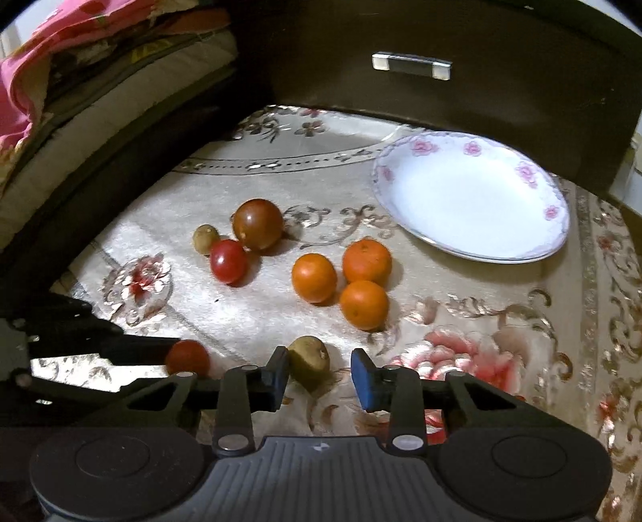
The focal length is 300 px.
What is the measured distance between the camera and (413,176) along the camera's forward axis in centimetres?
26.4

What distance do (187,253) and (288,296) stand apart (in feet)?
0.367

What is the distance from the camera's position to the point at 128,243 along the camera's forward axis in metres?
0.269

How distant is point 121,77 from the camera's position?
0.778ft

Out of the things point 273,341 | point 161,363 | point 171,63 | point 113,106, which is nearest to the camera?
point 161,363

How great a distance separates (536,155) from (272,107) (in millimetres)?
385

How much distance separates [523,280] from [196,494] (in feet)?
0.787

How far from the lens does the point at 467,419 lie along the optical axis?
2.41 inches

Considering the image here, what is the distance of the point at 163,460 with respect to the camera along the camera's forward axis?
4.5cm

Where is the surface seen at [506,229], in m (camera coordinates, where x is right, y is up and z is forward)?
(0.157, 0.045, 0.217)

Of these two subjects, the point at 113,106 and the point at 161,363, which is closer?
the point at 161,363

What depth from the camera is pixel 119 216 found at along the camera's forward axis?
30.1 centimetres

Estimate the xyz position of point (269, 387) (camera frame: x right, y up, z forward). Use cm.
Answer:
(-1.8, -3.6, 9.6)

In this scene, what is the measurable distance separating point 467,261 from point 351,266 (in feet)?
0.313

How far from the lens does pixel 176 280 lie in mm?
234

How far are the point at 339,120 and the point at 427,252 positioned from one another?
0.243 metres

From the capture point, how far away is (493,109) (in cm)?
25.3

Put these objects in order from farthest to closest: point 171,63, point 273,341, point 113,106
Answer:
point 171,63
point 113,106
point 273,341

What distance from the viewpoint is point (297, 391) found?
173 millimetres

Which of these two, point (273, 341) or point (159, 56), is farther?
point (159, 56)

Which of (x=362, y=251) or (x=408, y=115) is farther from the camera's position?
(x=408, y=115)

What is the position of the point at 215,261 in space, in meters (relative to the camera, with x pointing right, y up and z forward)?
(-0.082, 0.016, 0.215)

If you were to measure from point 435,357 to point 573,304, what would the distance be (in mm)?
130
